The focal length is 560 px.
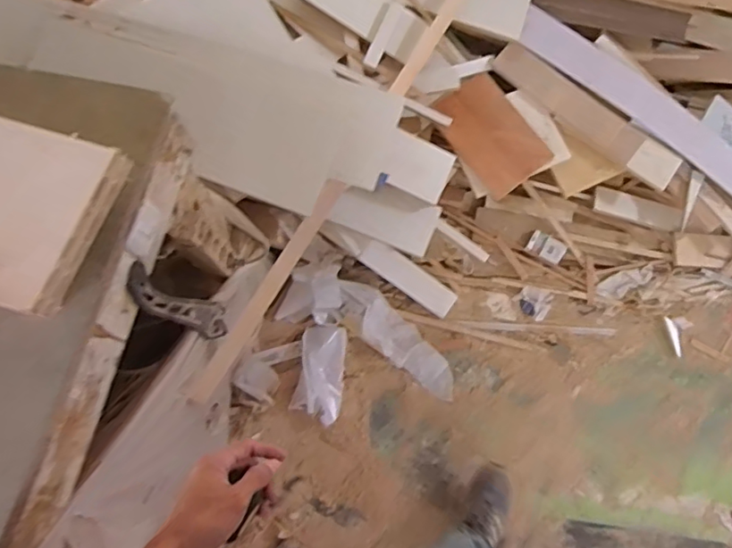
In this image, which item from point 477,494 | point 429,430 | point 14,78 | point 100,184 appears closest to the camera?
point 100,184

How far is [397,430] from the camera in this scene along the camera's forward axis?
1411 mm

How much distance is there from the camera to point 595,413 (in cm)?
138.5

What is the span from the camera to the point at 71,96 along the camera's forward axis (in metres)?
0.861

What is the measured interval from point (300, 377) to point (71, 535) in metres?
0.658

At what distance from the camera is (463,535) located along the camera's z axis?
0.920 meters

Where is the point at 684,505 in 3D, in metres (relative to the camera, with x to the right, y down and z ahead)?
(0.781, 0.570, 1.307)

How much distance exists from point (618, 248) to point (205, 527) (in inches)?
51.13

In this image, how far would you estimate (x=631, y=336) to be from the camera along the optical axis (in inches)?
56.72

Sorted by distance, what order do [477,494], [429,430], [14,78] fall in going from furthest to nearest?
1. [429,430]
2. [477,494]
3. [14,78]

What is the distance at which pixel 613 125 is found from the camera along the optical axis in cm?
140.3

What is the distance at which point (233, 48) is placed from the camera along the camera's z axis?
134.9cm

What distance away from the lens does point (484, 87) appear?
1392 millimetres

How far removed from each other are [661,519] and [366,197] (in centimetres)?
105.2

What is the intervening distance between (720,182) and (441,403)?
930mm

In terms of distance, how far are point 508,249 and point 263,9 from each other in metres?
0.848

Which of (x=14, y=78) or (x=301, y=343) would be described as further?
(x=301, y=343)

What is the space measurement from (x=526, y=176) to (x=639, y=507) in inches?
34.16

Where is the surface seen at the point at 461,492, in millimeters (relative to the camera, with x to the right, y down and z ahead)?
(233, 530, 1336)

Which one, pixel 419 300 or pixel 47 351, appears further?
pixel 419 300

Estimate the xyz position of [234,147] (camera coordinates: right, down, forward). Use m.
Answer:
(-0.321, -0.312, 1.409)

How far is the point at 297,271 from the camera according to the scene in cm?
142.8

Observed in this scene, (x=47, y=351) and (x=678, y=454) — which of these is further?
(x=678, y=454)
